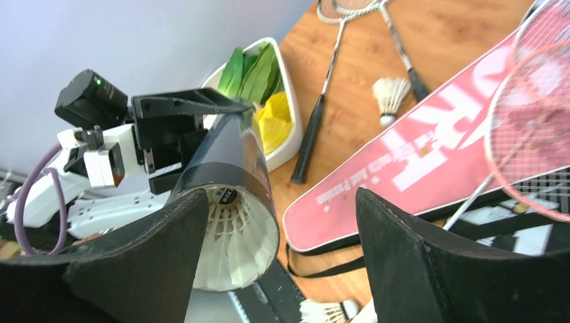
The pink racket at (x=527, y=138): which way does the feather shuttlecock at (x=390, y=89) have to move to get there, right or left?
right
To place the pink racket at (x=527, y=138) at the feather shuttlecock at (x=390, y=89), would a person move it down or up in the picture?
up
